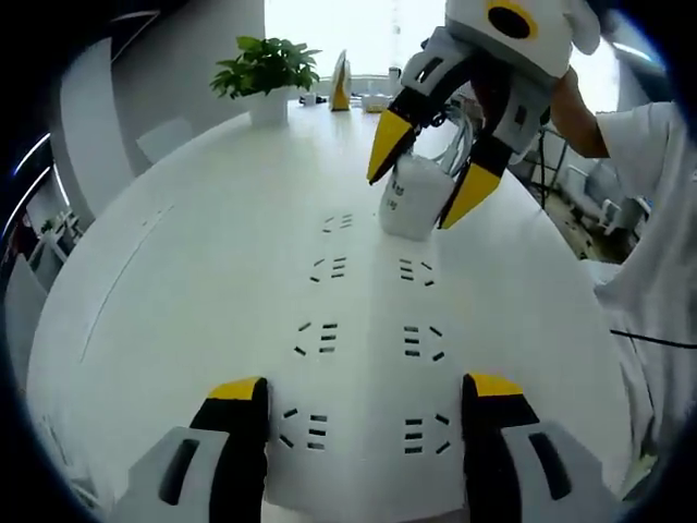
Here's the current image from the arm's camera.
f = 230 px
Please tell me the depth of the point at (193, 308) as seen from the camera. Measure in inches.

Close to 6.0 in.

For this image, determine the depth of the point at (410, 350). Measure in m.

Looks like 0.101 m.

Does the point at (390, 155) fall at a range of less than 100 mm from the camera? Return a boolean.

false

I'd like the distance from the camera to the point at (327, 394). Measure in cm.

The point at (327, 394) sits about 8.7 cm away.

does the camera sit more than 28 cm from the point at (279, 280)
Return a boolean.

false

